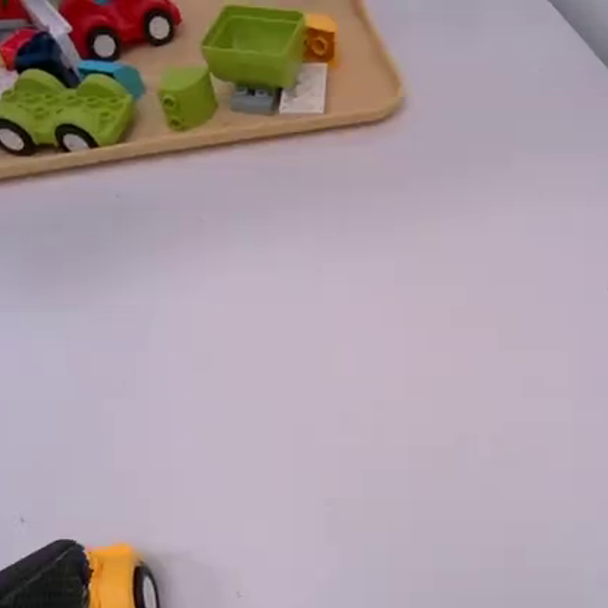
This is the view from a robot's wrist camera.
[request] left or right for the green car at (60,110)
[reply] Left.
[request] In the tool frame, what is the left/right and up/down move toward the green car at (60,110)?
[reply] 8.3 inches left, 2.2 inches up.
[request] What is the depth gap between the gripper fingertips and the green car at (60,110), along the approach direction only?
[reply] About 14.1 inches.
